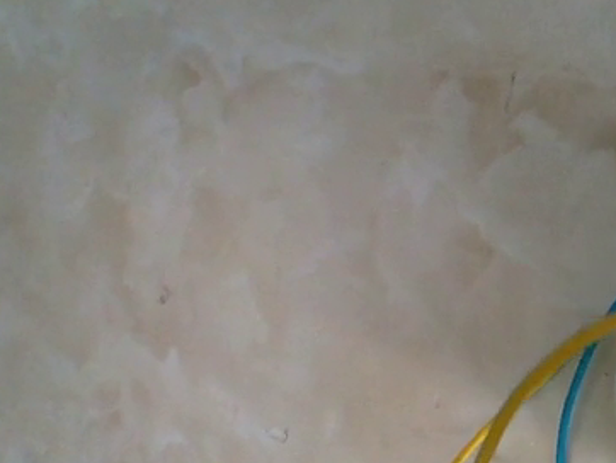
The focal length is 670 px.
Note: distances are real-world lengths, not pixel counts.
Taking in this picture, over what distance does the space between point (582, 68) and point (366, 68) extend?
2.17 inches

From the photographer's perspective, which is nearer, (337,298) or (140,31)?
(337,298)

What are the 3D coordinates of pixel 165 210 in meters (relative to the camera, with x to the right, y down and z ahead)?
(-0.042, -0.006, 0.210)

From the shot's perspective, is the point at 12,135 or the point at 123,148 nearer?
the point at 123,148

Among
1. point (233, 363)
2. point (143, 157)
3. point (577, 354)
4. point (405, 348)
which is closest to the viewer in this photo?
point (577, 354)

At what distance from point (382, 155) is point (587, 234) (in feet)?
0.18

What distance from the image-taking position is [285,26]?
7.48 inches

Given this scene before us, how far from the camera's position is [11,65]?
0.27 metres

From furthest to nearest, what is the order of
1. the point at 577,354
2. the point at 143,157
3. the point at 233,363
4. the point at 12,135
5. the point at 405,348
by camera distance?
the point at 12,135
the point at 143,157
the point at 233,363
the point at 405,348
the point at 577,354

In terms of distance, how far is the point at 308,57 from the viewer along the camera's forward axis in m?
0.18

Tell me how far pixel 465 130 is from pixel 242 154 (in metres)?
0.07

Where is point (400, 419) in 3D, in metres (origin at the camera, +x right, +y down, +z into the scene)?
(0.022, 0.045, 0.157)

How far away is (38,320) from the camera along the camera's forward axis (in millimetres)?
243

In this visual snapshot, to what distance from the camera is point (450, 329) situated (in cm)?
15.2

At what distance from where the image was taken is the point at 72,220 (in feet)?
0.78

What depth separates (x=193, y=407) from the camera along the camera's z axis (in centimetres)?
19.7

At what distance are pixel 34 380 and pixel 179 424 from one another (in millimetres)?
70

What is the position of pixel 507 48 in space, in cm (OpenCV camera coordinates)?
(4.6, -4.2, 15.0)

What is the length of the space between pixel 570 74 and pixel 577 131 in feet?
0.04

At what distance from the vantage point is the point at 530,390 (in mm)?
139

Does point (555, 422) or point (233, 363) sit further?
point (233, 363)

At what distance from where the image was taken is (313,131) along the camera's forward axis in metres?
0.18

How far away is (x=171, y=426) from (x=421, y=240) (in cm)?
9.7
